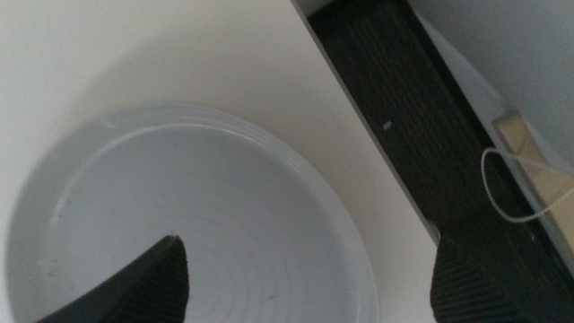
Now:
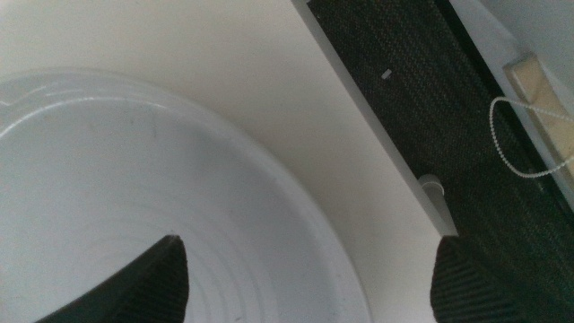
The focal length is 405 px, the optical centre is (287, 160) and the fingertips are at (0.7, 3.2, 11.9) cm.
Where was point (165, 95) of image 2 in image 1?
[238, 122]
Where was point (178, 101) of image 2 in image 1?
[247, 127]
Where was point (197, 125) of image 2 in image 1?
[257, 146]
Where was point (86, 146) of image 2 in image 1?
[169, 159]
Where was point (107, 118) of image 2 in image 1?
[188, 139]
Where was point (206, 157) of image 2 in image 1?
[260, 170]
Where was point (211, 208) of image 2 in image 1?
[259, 208]
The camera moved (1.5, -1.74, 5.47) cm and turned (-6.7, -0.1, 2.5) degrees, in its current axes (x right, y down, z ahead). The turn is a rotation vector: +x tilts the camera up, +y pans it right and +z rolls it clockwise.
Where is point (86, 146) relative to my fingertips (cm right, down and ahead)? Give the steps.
Same point in image 1: (169, 159)
Lens distortion: small
Without the rotation = (169, 159) rotated by (6.7, 0.1, -2.5) degrees = (168, 117)
Shift in x = 168 - 86 = 82 px
Pixels from centre = 168 - 287 = -119 px
Depth = (focal length × move right - pixels from centre × move ahead) / shift = (405 × 1.5 - (-119) × 5.47) / 82 = (607.5 - (-650.93)) / 82 = 1258.43 / 82 = 15.3 cm
Right of the camera = (x - centre x) × depth / focal length = (86 - 287) × 15.3 / 405 = -7.6 cm
Down from the camera = (y - centre y) × depth / focal length = (146 - 160) × 15.3 / 405 = -0.5 cm
From the fingertips = (right, down, depth) - fingertips = (-7.6, -0.5, 15.3) - (0.7, 3.2, 11.9) = (-8.3, -3.7, 3.4) cm
Would closing now pinch that exact spot? no
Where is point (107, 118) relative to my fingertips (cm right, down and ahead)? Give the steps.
Same point in image 1: (188, 139)
Lens distortion: small
Without the rotation = (188, 139) rotated by (6.7, 0.1, -2.5) degrees = (186, 95)
Shift in x = 186 - 107 = 79 px
Pixels from centre = 186 - 287 = -101 px
Depth = (focal length × move right - pixels from centre × move ahead) / shift = (405 × 1.5 - (-101) × 5.47) / 79 = (607.5 - (-552.47)) / 79 = 1159.97 / 79 = 14.7 cm
Right of the camera = (x - centre x) × depth / focal length = (107 - 287) × 14.7 / 405 = -6.5 cm
Down from the camera = (y - centre y) × depth / focal length = (118 - 160) × 14.7 / 405 = -1.5 cm
From the fingertips = (right, down, depth) - fingertips = (-6.5, -1.5, 14.7) - (0.7, 3.2, 11.9) = (-7.2, -4.7, 2.8) cm
Would closing now pinch that exact spot? no
